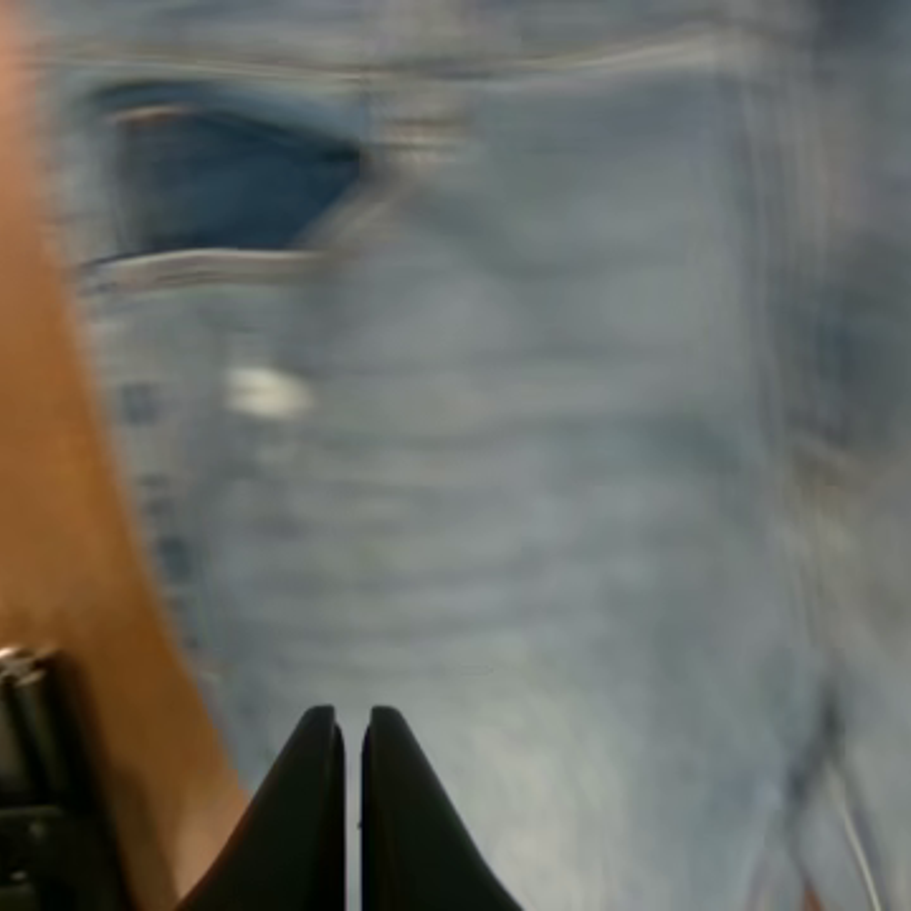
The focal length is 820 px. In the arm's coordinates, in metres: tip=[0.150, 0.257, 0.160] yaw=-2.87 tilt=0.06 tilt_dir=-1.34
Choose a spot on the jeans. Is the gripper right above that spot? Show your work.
Jeans: at (626, 307)
Going straight down, the gripper lands at: (358, 357)
Offset right in the image: about 0.081 m
Offset up in the image: about 0.016 m
Image right, in the arm's axes = (cos(yaw), sin(yaw)) = (cos(-2.87), sin(-2.87)) = (-0.963, -0.268)
Image up, in the arm's axes = (-sin(yaw), cos(yaw)) = (0.268, -0.963)
Move = offset right * image right + offset up * image up = 0.081 * (-0.963, -0.268) + 0.016 * (0.268, -0.963) = (-0.074, -0.037) m
Goal = tip + move = (0.150, 0.257) + (-0.074, -0.037) = (0.076, 0.220) m
Length of the move = sqrt((-0.074)^2 + (-0.037)^2) = 0.083 m
Lined up (within 0.02 m)? 0.083 >= 0.02, so no
